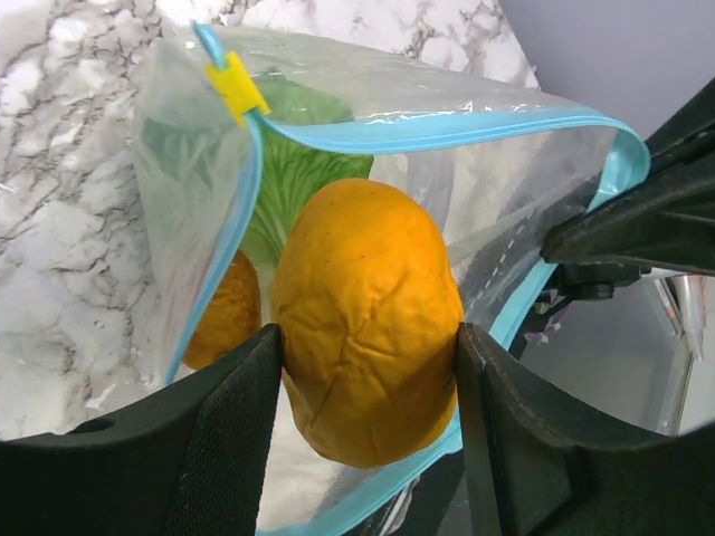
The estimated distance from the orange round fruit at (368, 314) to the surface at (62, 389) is 23 centimetres.
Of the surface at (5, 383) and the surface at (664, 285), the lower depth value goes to the surface at (5, 383).
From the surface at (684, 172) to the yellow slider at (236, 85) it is 13 centimetres.
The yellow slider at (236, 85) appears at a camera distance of 10 centimetres.
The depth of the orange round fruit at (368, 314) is 12 centimetres.
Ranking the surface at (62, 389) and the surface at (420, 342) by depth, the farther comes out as the surface at (62, 389).
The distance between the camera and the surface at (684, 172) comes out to 13 centimetres.
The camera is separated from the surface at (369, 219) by 14 centimetres.
